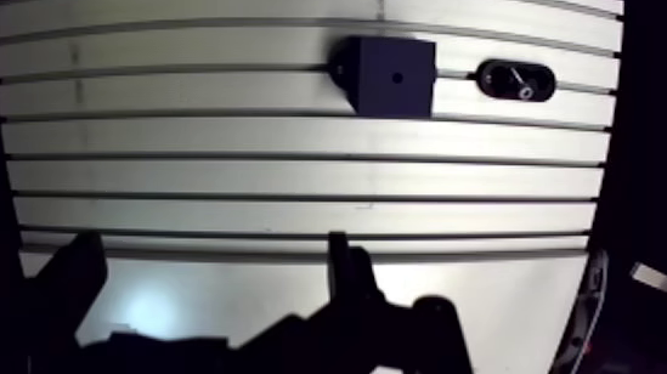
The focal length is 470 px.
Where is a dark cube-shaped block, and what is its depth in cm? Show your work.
Location: (382, 68)
Opposite edges: (382, 37), (382, 117)
Size in pixels = 117 - 37 = 80 px
True size ≈ 7.7 cm
Distance from the camera = focal length * true size / size in pixels = 470 * 7.7 / 80 = 45.2 cm
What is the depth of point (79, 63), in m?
0.483
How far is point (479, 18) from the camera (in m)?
0.471
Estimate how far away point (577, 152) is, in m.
0.524
